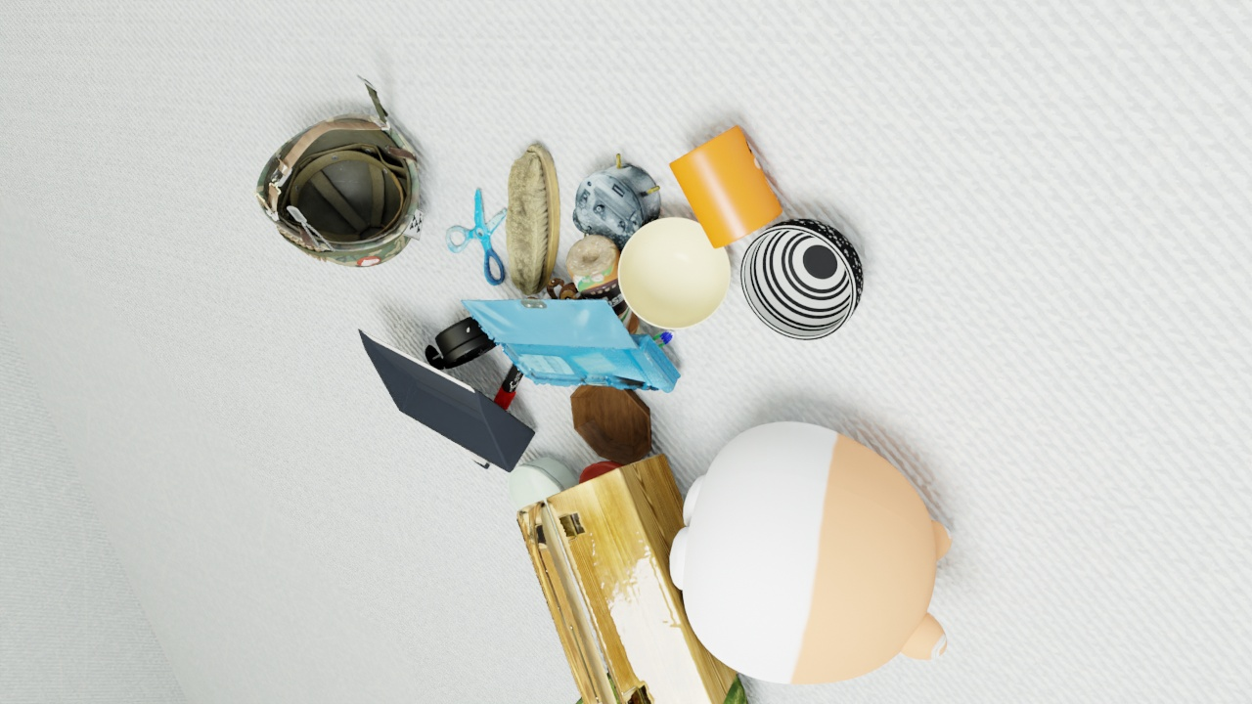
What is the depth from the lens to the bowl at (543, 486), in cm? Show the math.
Edge pixels: (510, 499), (576, 470)
Real span across the view ≈ 10.2 cm
Span in the image = √((576 - 510)² + (499 - 470)²) = 72 px
Focal length ≈ 900 px
Depth = focal length · real span / span in the image = 900 · 10.2 / 72 = 127.5 cm
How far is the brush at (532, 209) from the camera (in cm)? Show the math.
Edge pixels: (532, 144), (532, 296)
Real span across the view ≈ 18.3 cm
Span in the image = 296 - 144 = 152 px
Depth = focal length · real span / span in the image = 900 · 18.3 / 152 = 108.4 cm
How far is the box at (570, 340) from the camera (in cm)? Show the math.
Edge pixels: (462, 301), (679, 374)
Real span across the view ≈ 27.2 cm
Span in the image = √((679 - 462)² + (374 - 301)²) = 229 px
Depth = focal length · real span / span in the image = 900 · 27.2 / 229 = 106.9 cm
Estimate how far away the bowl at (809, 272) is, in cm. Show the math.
Edge pixels: (740, 279), (863, 279)
Real span across the view ≈ 12.1 cm
Span in the image = 863 - 740 = 123 px
Depth = focal length · real span / span in the image = 900 · 12.1 / 123 = 88.5 cm
